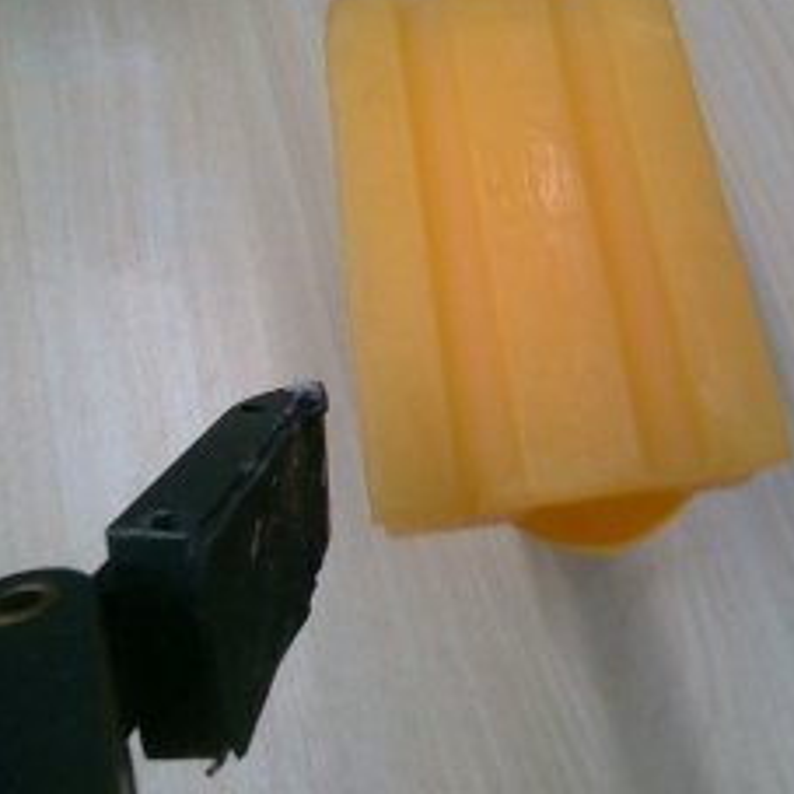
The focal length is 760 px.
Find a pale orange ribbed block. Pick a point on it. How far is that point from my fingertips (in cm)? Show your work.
Where the fingertips would meet: pixel (569, 418), depth ≈ 11.2 cm
Pale orange ribbed block: pixel (568, 390), depth ≈ 12.9 cm
Forward = object depth - fingertip depth = 12.9 - 11.2 = 1.7 cm
Right of the fingertips ≈ 0.1 cm
Down from the fingertips ≈ -0.4 cm
Total distance = √(forward² + right² + down²) = √(1.7² + 0.1² + (-0.4)²) = 1.7 cm
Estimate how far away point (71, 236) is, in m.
0.233
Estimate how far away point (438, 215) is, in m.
0.139
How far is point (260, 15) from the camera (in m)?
0.261
